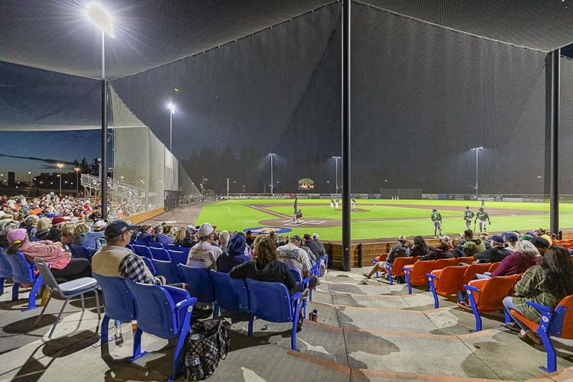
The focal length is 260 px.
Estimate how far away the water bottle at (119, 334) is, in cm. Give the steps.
Opposite edges: (118, 320), (119, 346)
True span ≈ 26.8 cm
Span in pixels = √((119 - 118)² + (346 - 320)²) = 26 px
Distance from the camera = focal length · true span / span in pixels = 260 · 26.8 / 26 = 268.0 cm
